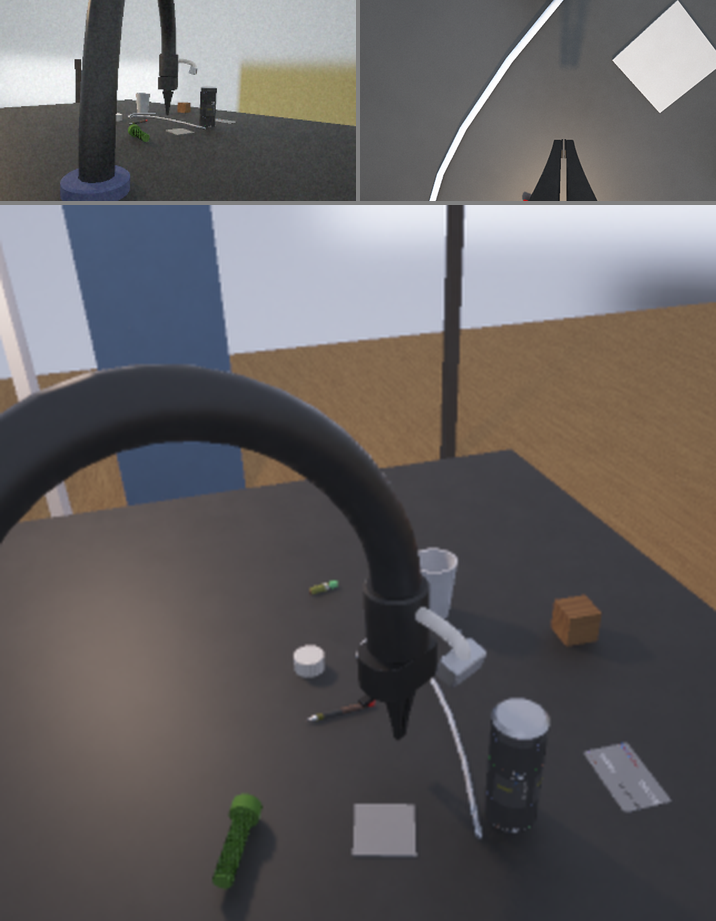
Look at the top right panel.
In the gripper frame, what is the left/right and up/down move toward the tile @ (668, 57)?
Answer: 3.2 inches to the right; 2.3 inches up
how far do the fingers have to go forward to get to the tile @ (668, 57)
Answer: 1.2 inches
